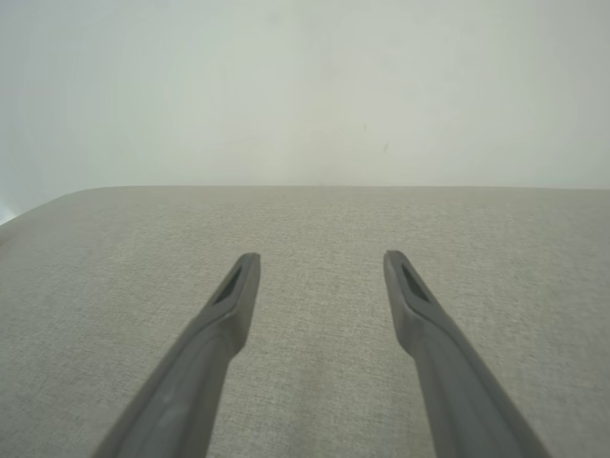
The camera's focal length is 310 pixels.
From the viewpoint of this photo, point column 363, row 436 is 14.0 centimeters away.
From the viewpoint of this photo, point column 586, row 214 is 26.3 centimeters away.
From the viewpoint of this photo, point column 327, row 432 is 14.5 centimeters away.
From the viewpoint of this photo, point column 475, row 268 is 22.2 centimeters away.
From the viewpoint of this photo, point column 167, row 179 is 72.0 centimeters away.
From the viewpoint of this photo, point column 154, row 201 is 44.4 centimeters away.
